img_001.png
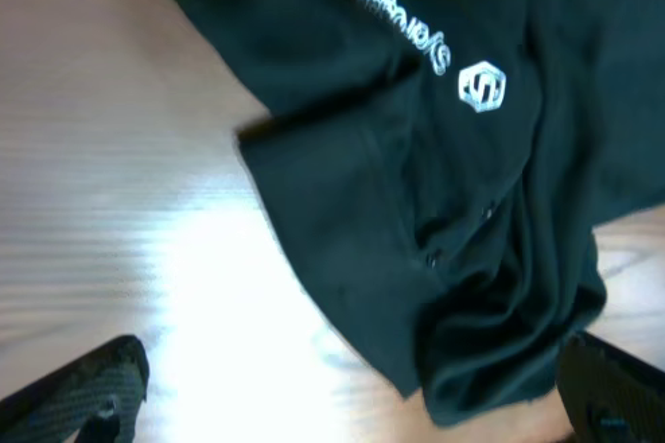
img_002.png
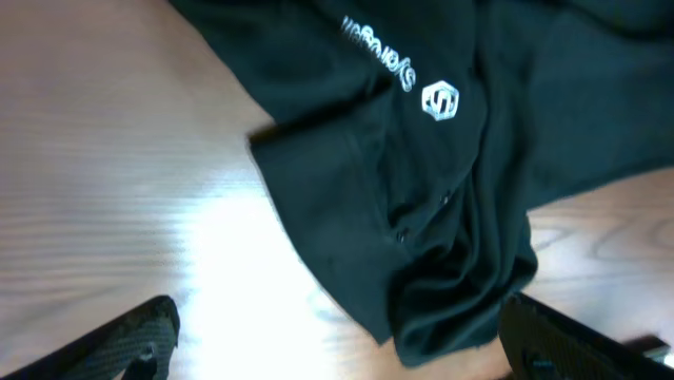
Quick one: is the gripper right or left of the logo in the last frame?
left

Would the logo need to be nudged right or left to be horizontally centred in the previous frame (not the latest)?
left

